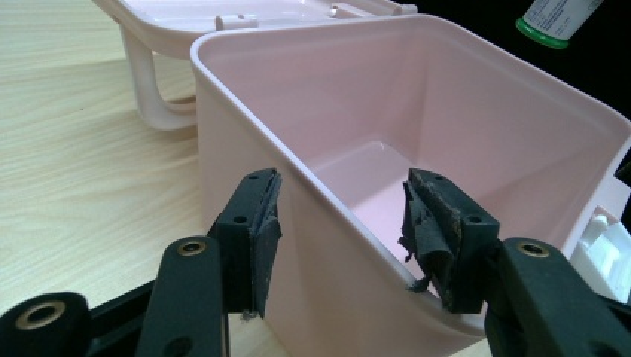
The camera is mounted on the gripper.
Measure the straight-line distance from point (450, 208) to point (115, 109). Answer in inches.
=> About 11.7 inches.
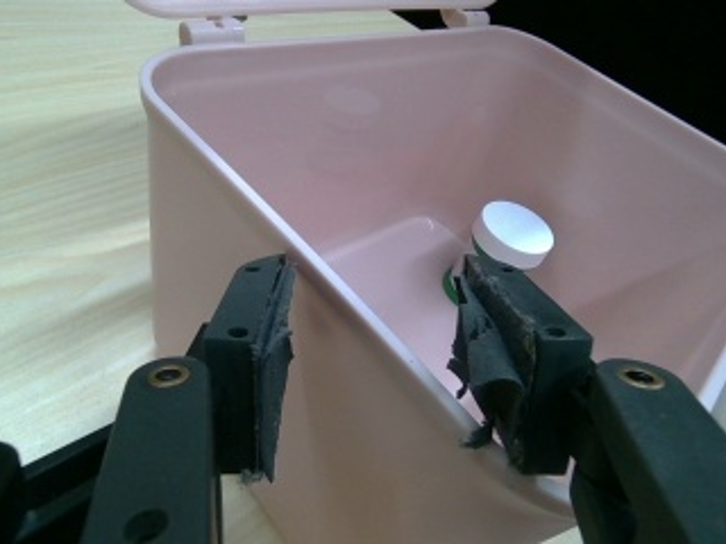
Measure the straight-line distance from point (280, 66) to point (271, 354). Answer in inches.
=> About 5.5 inches.
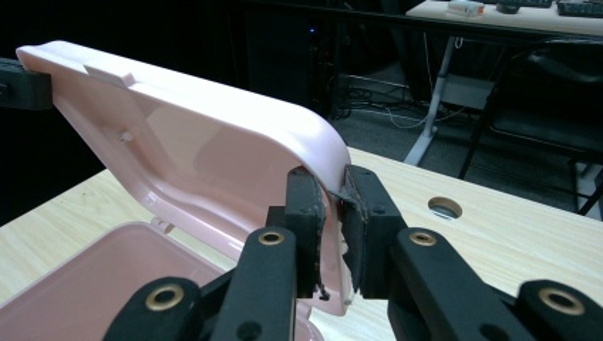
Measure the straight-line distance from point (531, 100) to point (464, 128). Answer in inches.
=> About 32.6 inches.
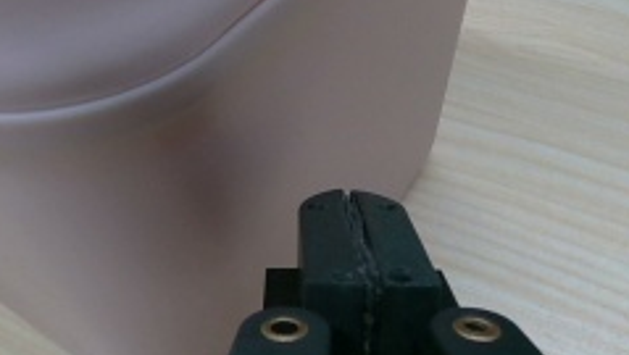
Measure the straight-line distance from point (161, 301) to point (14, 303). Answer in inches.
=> About 4.0 inches.
